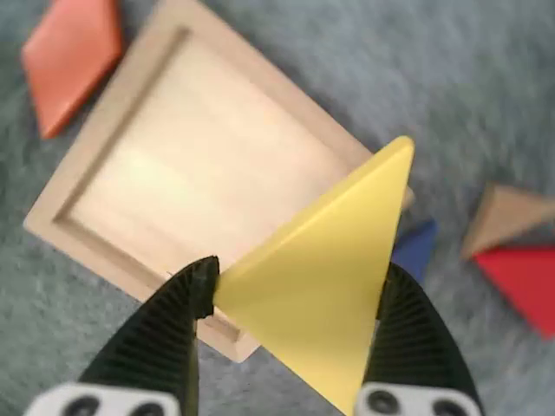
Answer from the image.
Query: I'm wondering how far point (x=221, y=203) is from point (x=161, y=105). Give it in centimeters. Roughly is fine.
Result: 5
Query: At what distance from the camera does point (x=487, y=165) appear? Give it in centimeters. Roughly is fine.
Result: 18
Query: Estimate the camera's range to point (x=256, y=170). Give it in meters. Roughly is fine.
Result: 0.17
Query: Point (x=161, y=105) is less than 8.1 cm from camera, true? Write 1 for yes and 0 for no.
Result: 0
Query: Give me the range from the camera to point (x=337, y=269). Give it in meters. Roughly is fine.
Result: 0.11
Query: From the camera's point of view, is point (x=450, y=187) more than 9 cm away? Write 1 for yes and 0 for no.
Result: 1
